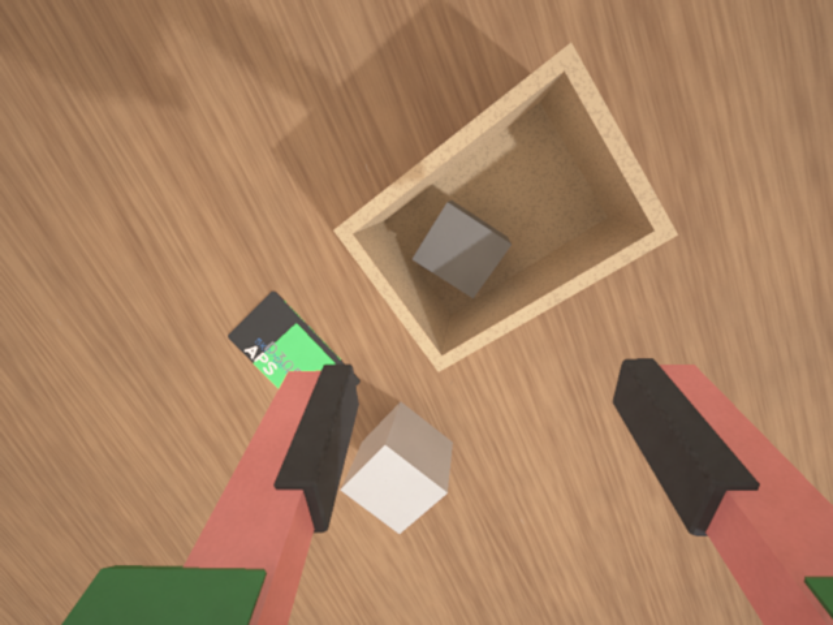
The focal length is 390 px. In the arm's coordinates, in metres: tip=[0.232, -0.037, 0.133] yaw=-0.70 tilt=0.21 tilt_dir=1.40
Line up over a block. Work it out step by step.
Block: pixel (462, 249)
Spot straight below the gripper: (481, 273)
Offset right in the picture ≈ -0.010 m
Offset up in the picture ≈ 0.012 m
Picture right, in the arm's axes = (cos(yaw), sin(yaw)) = (cos(-0.70), sin(-0.70)) = (0.765, -0.644)
Picture up, in the arm's axes = (-sin(yaw), cos(yaw)) = (0.644, 0.765)
Move = offset right * picture right + offset up * picture up = -0.010 * (0.765, -0.644) + 0.012 * (0.644, 0.765) = (0.000, 0.016) m
New position = tip + move = (0.232, -0.037) + (0.000, 0.016) = (0.232, -0.021) m
Length of the move = sqrt(0.000^2 + 0.016^2) = 0.016 m
Lined up to begin with (within 0.02 m)? 0.016 < 0.02, so yes
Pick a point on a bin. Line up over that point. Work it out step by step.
Bin: pixel (526, 194)
Spot straight below the gripper: (481, 273)
Offset right in the picture ≈ 0.024 m
Offset up in the picture ≈ 0.037 m
Picture right, in the arm's axes = (cos(yaw), sin(yaw)) = (cos(-0.70), sin(-0.70)) = (0.765, -0.644)
Picture up, in the arm's axes = (-sin(yaw), cos(yaw)) = (0.644, 0.765)
Move = offset right * picture right + offset up * picture up = 0.024 * (0.765, -0.644) + 0.037 * (0.644, 0.765) = (0.042, 0.013) m
New position = tip + move = (0.232, -0.037) + (0.042, 0.013) = (0.274, -0.024) m
Length of the move = sqrt(0.042^2 + 0.013^2) = 0.044 m
Lined up to begin with (within 0.02 m)? 0.044 >= 0.02, so no
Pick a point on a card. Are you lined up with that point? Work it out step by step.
Card: pixel (281, 341)
Spot straight below the gripper: (481, 273)
Offset right in the picture ≈ -0.135 m
Offset up in the picture ≈ -0.055 m
Picture right, in the arm's axes = (cos(yaw), sin(yaw)) = (cos(-0.70), sin(-0.70)) = (0.765, -0.644)
Picture up, in the arm's axes = (-sin(yaw), cos(yaw)) = (0.644, 0.765)
Move = offset right * picture right + offset up * picture up = -0.135 * (0.765, -0.644) + (-0.055) * (0.644, 0.765) = (-0.139, 0.045) m
New position = tip + move = (0.232, -0.037) + (-0.139, 0.045) = (0.093, 0.008) m
Length of the move = sqrt((-0.139)^2 + 0.045^2) = 0.146 m
Lined up (within 0.02 m)? 0.146 >= 0.02, so no
